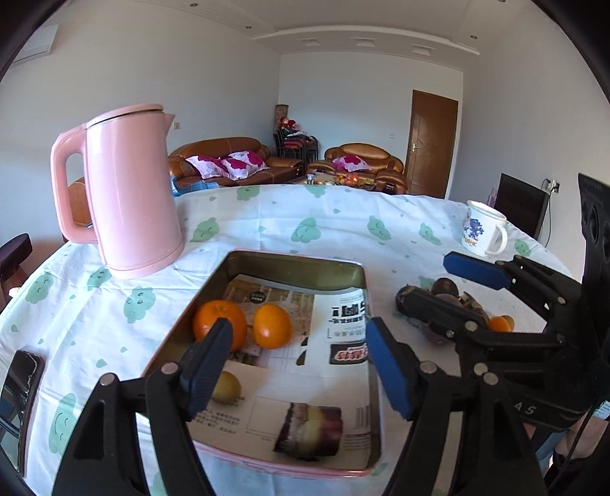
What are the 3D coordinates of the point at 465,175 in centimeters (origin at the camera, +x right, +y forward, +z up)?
(266.9, 283.3, 136.7)

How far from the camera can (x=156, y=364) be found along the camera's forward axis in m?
0.12

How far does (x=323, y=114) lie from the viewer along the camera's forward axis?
3.77m

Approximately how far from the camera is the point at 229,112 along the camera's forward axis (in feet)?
9.54

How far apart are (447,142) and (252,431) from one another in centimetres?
467.0

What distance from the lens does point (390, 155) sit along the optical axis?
11.201ft

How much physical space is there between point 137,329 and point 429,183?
15.090 feet

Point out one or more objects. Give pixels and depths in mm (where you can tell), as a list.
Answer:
- yellow-green fruit (226,386): 138 mm
- pink kettle (129,190): 231 mm
- pink tin box (266,264): 261 mm
- white mug (483,229): 356 mm
- small orange (499,324)
- dark phone (21,385)

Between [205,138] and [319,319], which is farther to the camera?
[205,138]

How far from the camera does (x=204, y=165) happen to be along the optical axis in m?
2.15

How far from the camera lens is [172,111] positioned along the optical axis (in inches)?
80.46

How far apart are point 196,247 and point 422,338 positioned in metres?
0.34

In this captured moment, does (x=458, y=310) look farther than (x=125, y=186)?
No

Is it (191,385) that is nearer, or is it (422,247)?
(191,385)

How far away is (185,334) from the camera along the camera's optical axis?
16.2 cm

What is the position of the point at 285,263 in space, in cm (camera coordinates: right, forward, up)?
(-1.4, 25.5, -0.3)

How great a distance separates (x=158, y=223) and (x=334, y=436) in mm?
313

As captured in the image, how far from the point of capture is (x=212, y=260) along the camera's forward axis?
0.31 meters
